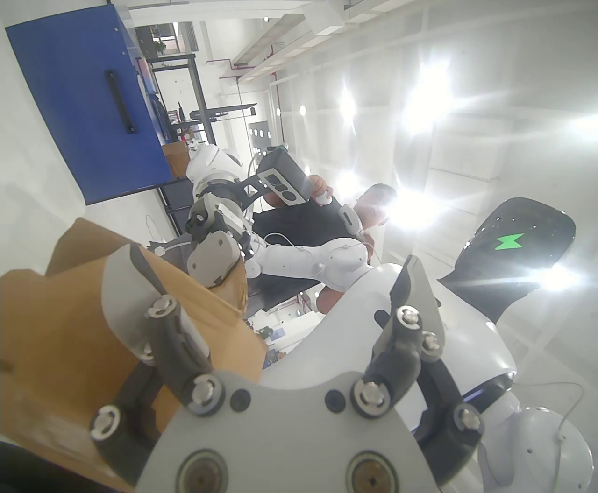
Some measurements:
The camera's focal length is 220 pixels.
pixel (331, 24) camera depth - 16.0ft
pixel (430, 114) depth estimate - 14.8ft
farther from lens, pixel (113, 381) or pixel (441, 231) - pixel (441, 231)
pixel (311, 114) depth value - 22.4ft
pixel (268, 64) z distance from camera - 21.6ft
